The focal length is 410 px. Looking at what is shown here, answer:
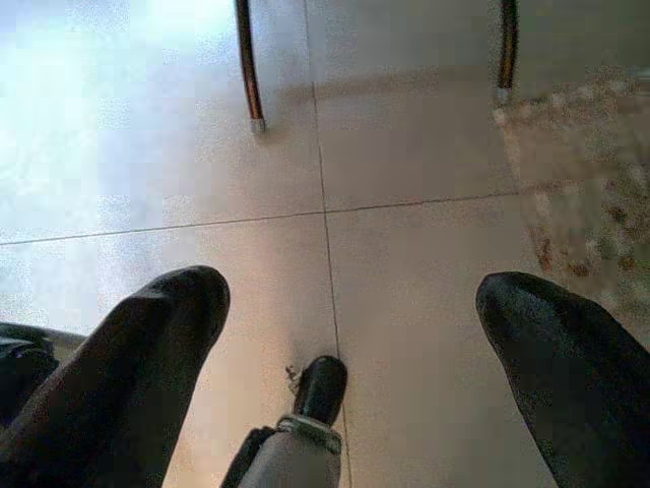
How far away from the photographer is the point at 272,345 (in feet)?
2.177

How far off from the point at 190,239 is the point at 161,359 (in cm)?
65.6

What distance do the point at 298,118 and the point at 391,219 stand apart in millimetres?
237

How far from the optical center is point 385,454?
2.097ft

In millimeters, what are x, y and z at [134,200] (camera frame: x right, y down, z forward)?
(-333, -67, 705)

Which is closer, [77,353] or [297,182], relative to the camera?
[77,353]

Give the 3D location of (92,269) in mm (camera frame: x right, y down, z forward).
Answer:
(-402, 53, 697)

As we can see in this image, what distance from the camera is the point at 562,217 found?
0.679m

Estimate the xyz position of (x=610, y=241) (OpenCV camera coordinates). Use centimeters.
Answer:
(47.0, 0.4, 67.0)

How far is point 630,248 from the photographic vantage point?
0.667 metres

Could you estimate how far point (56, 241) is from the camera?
2.321 feet

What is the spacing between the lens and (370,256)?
674mm

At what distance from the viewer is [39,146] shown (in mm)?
731

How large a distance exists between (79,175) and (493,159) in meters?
0.722

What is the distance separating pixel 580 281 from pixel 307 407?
484mm

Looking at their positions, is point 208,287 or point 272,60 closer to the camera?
point 208,287

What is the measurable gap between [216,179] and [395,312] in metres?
0.375

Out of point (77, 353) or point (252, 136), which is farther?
point (252, 136)

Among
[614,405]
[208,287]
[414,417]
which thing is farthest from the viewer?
[414,417]

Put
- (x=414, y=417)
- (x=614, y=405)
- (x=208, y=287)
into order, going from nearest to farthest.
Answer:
(x=614, y=405), (x=208, y=287), (x=414, y=417)

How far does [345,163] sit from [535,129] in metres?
0.332

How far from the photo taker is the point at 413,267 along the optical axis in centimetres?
67.0

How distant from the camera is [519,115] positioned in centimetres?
70.1
